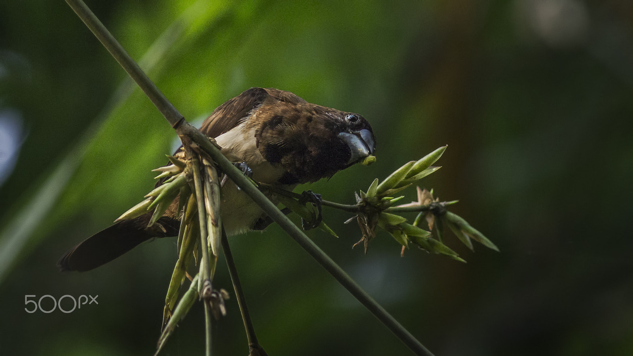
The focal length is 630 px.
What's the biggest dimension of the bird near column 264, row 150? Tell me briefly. around 105 mm
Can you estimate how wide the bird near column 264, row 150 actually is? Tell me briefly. Something like 40 mm.
